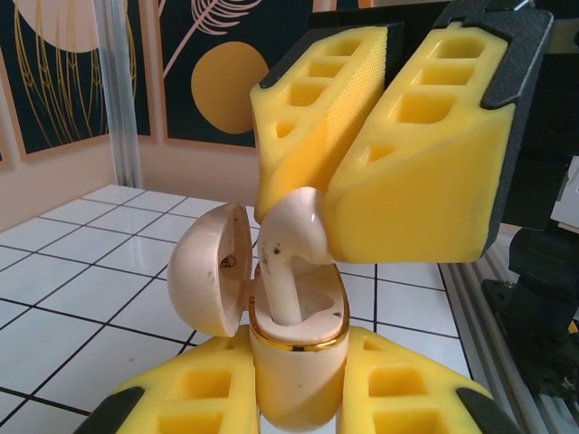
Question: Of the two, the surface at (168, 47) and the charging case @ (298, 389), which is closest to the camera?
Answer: The charging case @ (298, 389)

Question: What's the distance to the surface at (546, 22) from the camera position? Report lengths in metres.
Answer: 0.078 metres

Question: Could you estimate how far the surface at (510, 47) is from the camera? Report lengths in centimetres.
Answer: 7.5 centimetres

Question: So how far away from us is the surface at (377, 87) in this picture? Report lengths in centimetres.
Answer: 10.1 centimetres

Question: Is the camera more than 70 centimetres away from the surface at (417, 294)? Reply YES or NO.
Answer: NO

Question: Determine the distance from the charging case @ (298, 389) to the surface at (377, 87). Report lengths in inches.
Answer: 3.2 inches

